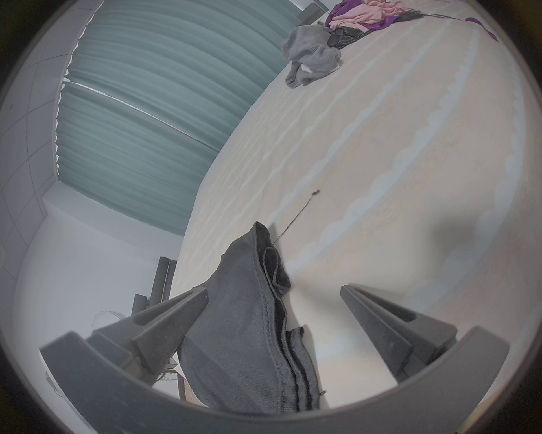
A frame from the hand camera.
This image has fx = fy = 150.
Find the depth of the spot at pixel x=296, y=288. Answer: 12.3 cm
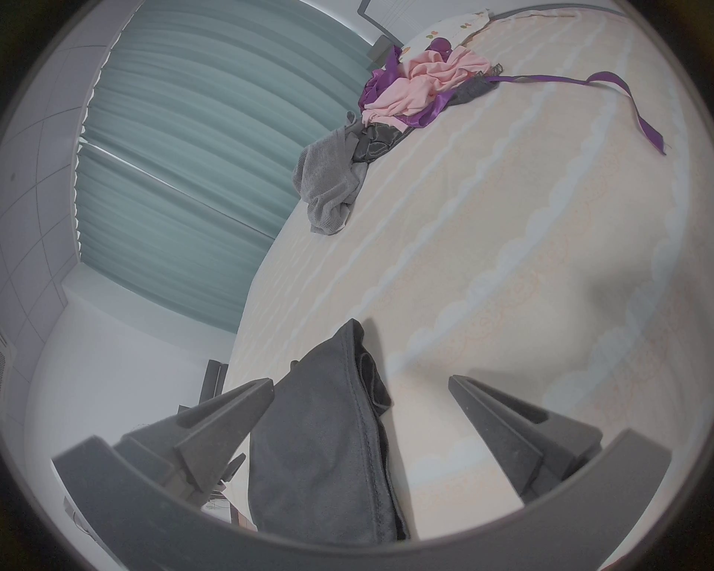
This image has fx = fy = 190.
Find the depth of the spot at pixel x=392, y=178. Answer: 26.4 cm
